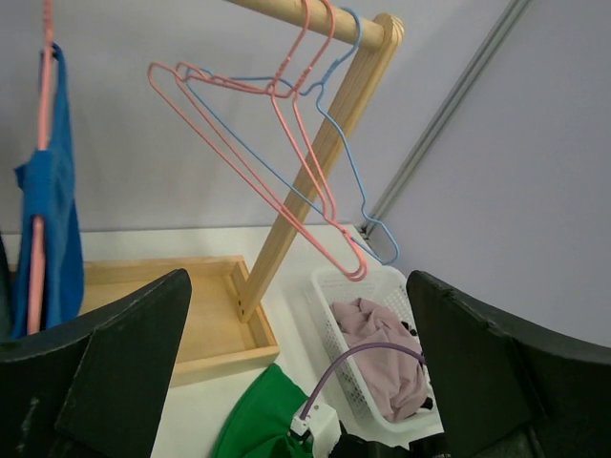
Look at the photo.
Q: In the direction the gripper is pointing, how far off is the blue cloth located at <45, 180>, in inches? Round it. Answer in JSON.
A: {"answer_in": 4}
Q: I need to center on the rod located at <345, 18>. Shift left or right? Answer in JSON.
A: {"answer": "right"}
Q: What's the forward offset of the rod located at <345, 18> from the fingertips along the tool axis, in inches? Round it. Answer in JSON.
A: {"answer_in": 13}
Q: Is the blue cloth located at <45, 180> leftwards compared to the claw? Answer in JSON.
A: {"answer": true}
